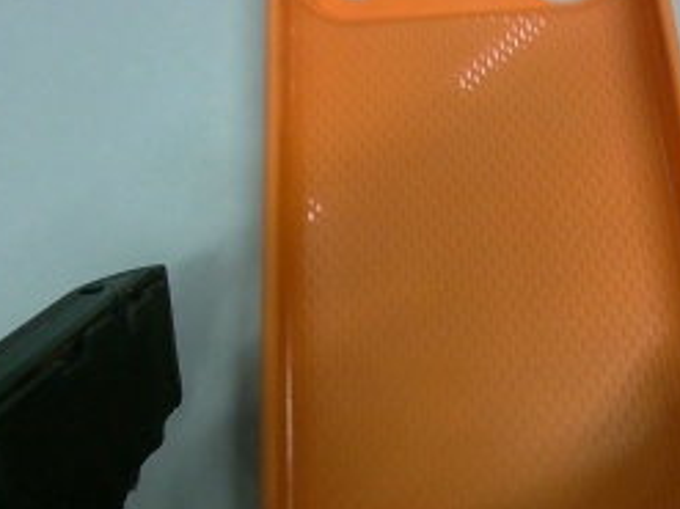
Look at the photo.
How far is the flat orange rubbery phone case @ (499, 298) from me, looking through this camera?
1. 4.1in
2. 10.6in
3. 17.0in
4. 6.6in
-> 1
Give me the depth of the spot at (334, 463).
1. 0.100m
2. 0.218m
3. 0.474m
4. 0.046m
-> 1
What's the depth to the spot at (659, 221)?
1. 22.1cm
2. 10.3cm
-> 2
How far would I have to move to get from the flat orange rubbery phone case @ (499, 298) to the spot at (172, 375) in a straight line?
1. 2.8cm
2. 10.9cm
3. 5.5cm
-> 3
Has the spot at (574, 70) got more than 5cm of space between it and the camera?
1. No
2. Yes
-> 2
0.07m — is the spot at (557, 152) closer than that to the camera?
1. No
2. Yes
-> 1
